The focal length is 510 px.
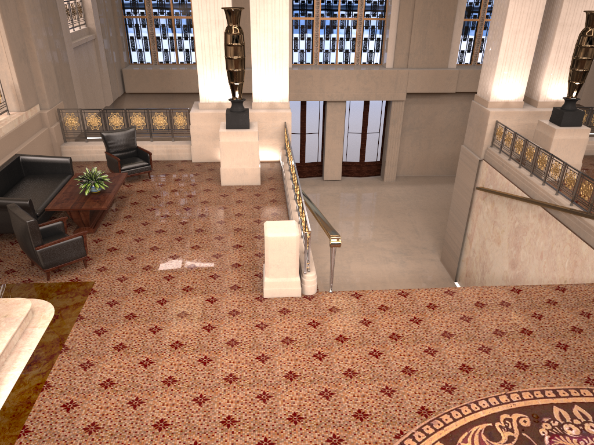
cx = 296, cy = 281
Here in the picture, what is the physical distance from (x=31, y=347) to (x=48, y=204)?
9.67 feet

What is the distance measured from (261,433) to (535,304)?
12.0 ft

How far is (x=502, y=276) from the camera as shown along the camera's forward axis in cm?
987

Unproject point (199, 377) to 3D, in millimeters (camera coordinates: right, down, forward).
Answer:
(-916, 910, 4818)

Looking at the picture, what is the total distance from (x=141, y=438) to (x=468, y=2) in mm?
16839

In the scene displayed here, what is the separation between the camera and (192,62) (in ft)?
53.4

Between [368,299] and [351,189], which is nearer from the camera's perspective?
[368,299]

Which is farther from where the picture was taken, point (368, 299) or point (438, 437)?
point (368, 299)

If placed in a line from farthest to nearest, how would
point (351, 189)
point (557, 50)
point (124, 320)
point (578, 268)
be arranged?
point (351, 189)
point (557, 50)
point (578, 268)
point (124, 320)

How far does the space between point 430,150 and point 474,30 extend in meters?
3.93

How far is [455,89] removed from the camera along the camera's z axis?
1635cm

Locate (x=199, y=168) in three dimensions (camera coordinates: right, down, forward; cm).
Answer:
(-189, -217, 986)

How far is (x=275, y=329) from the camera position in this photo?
5.48 meters

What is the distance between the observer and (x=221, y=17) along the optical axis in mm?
9157

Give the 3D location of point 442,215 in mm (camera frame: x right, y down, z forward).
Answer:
(4402, -1997, 15482)

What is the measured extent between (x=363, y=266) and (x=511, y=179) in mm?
4259

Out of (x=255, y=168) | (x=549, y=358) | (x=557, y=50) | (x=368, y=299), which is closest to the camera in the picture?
(x=549, y=358)

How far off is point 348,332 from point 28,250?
389cm

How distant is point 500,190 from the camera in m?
9.84

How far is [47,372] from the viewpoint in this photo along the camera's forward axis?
485cm

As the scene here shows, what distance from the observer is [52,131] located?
9724 mm

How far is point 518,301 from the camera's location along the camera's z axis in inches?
237

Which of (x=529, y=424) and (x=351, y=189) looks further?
(x=351, y=189)
